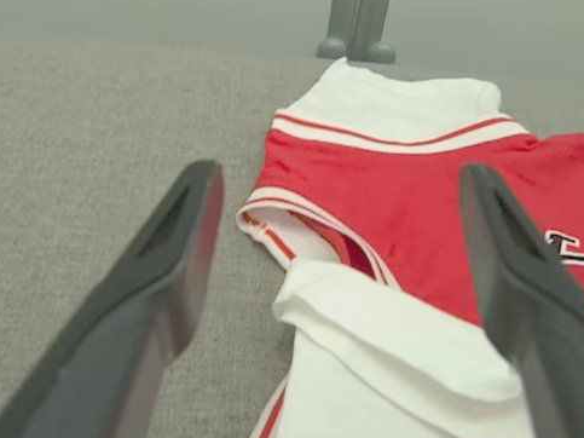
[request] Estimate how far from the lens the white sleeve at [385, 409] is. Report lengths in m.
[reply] Approximately 0.214 metres.
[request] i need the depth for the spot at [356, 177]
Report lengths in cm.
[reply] The camera is 32.3 centimetres from the spot at [356, 177].
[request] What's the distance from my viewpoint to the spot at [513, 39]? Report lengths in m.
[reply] It's 0.790 metres away.
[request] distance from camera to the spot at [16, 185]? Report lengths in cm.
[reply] 30.0 centimetres, roughly.
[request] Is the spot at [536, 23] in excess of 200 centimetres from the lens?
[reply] no
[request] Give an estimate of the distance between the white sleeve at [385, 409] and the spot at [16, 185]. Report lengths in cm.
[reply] The distance is about 20.8 centimetres.
